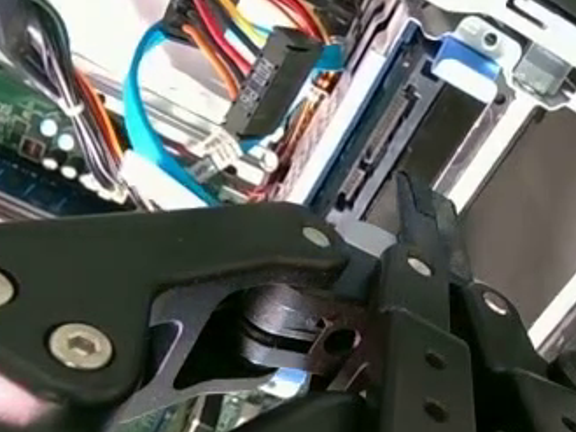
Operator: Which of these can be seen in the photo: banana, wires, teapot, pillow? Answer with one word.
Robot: Wires
Operator: What's the range from the camera to point (351, 431)?
Robot: 8.3 centimetres.
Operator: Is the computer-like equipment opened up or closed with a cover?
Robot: It is opened up, with its insides showing.
Operator: Could you estimate how far point (265, 95) is from the camera?
Robot: 14.4 centimetres.
Operator: What's the depth to the point seen at (410, 112)?
Robot: 18.6 centimetres.
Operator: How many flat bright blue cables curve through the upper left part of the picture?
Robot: There is one bright blue cable curving there.
